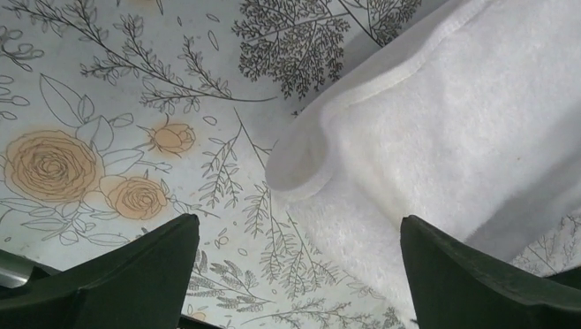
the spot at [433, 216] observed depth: 233 mm
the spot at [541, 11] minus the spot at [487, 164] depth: -39 mm
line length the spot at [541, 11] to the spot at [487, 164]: 87 mm
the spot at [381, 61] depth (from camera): 183 mm
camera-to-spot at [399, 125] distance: 196 mm
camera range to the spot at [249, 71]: 187 mm
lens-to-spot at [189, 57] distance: 176 mm
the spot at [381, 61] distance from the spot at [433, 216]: 107 mm
